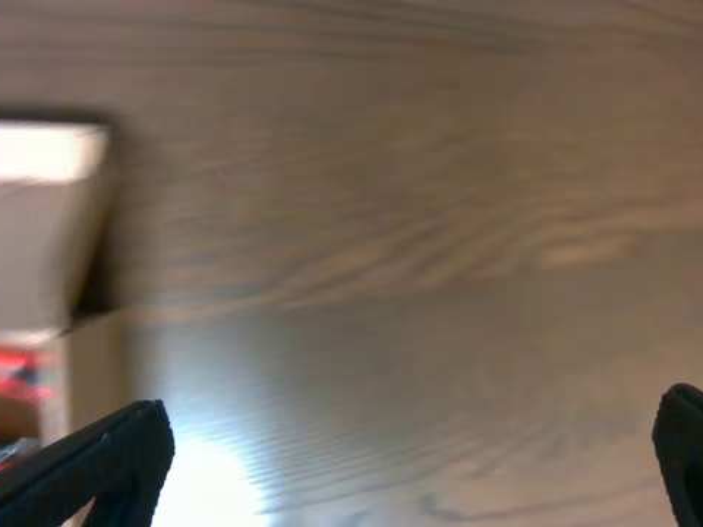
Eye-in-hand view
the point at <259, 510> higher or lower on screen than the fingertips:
lower
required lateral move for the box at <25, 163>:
left
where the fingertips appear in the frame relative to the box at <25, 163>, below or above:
below
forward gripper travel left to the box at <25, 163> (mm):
253
